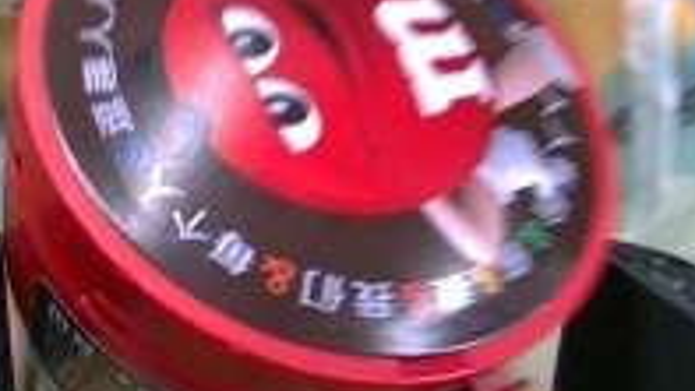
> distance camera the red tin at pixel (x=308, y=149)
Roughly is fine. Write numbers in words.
seven centimetres
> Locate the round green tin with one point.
can't see any round green tin
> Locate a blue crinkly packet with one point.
not in the image
